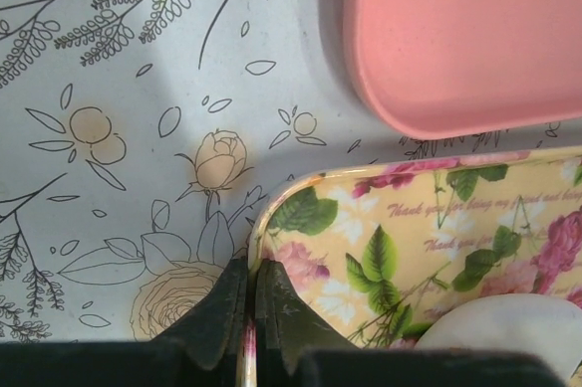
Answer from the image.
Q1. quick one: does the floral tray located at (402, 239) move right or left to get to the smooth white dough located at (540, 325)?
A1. right

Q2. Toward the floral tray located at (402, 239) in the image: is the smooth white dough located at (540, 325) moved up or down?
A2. up

